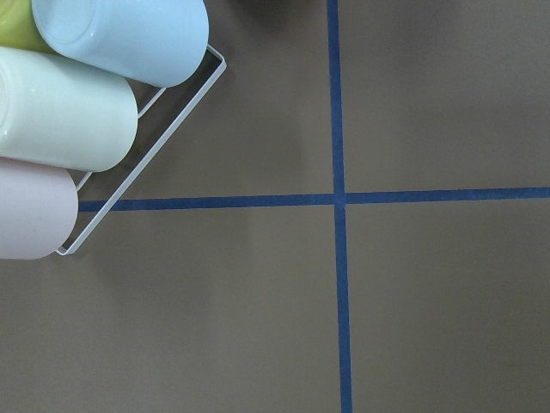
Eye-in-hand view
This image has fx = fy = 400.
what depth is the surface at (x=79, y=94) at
0.233 metres
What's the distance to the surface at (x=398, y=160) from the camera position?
0.358 metres
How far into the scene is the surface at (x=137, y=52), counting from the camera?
0.238 metres
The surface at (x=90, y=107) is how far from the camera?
0.239 metres
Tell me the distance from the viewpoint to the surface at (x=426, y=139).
0.358 metres
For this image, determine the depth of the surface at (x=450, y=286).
0.354 metres
